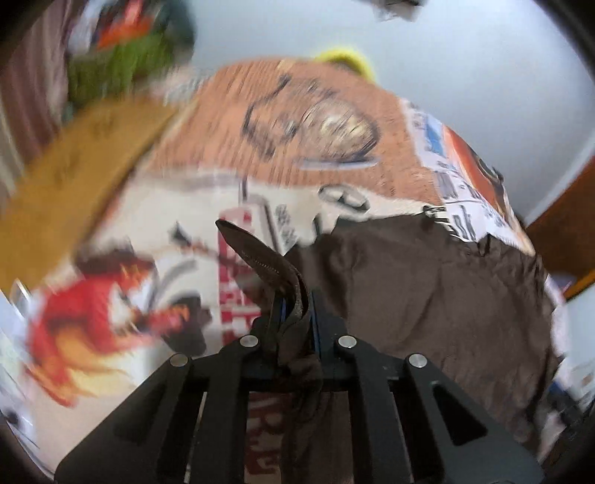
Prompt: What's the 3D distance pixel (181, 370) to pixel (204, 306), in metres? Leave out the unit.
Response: 0.097

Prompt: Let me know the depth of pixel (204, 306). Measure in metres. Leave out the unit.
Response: 0.151

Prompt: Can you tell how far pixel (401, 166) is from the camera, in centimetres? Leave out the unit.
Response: 31.4

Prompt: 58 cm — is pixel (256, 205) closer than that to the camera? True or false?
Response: True

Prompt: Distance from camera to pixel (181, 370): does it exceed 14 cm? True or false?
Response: False

